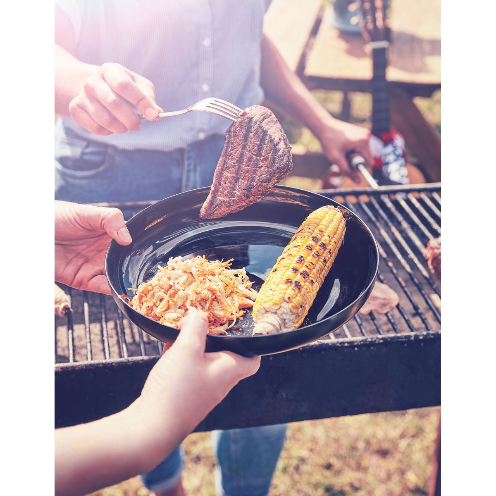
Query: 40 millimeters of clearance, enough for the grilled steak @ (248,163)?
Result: No.
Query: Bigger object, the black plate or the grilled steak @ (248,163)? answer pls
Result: The black plate.
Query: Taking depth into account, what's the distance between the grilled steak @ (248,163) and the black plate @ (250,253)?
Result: 157 millimeters.
